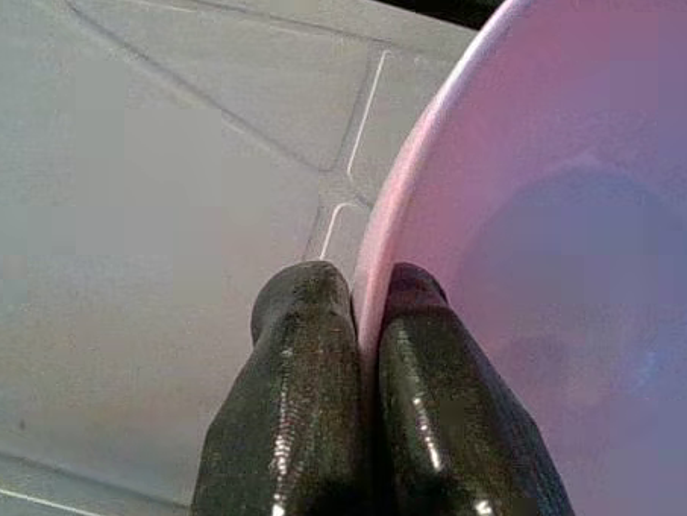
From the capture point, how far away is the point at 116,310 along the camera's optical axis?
108 millimetres

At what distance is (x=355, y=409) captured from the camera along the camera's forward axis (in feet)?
0.209

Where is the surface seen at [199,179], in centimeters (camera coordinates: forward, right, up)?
(13.6, -3.2, 1.7)

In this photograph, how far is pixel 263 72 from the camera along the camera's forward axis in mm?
173

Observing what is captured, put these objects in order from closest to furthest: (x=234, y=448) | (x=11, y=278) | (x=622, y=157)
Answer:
(x=234, y=448)
(x=11, y=278)
(x=622, y=157)

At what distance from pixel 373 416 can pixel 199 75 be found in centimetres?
11.4

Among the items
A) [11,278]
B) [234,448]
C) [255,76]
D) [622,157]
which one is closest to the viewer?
[234,448]

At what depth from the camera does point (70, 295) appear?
105 mm

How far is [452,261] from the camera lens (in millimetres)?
118

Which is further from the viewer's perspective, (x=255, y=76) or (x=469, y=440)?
(x=255, y=76)

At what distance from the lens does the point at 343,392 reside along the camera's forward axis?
6.3 centimetres

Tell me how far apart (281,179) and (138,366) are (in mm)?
65

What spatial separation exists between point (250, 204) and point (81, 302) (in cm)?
4.9

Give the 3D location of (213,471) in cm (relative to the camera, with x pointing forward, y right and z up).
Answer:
(6.0, -1.3, -2.1)

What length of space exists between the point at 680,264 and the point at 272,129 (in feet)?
0.337

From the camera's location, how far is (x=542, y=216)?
0.125 m

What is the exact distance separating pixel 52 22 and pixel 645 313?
5.68 inches

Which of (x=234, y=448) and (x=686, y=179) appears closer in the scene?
(x=234, y=448)

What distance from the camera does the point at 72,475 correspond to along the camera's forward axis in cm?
9.4

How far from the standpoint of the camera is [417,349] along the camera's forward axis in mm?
69

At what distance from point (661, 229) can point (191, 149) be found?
10.6 cm

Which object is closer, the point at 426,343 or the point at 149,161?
the point at 426,343

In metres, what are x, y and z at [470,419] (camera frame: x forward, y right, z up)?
(0.062, 0.013, -0.016)
